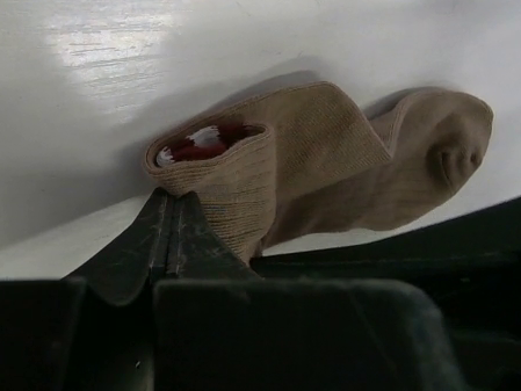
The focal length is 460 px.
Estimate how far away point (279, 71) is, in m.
0.16
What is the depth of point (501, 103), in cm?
26.4
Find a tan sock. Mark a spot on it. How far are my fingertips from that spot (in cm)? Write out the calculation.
Where the fingertips would meet: pixel (175, 197), depth ≈ 14.9 cm
Tan sock: pixel (436, 130), depth ≈ 20.5 cm
Ahead = object depth - fingertip depth = 20.5 - 14.9 = 5.6 cm
Right of the fingertips ≈ 11.6 cm
Down from the fingertips ≈ -2.4 cm
Distance = √(ahead² + right² + down²) = √(5.6² + 11.6² + (-2.4)²) = 13.1 cm
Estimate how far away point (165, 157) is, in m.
0.15
